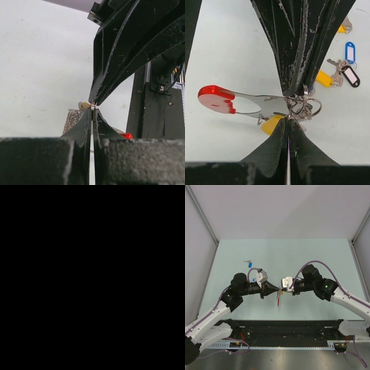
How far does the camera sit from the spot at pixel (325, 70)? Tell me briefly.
Roughly 0.424 m.
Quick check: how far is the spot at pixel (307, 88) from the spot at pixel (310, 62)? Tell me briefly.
About 0.018 m, straight-line.
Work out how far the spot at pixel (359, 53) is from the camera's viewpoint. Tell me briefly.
It's about 0.456 m away.
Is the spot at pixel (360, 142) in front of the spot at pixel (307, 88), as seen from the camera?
no
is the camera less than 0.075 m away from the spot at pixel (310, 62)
no
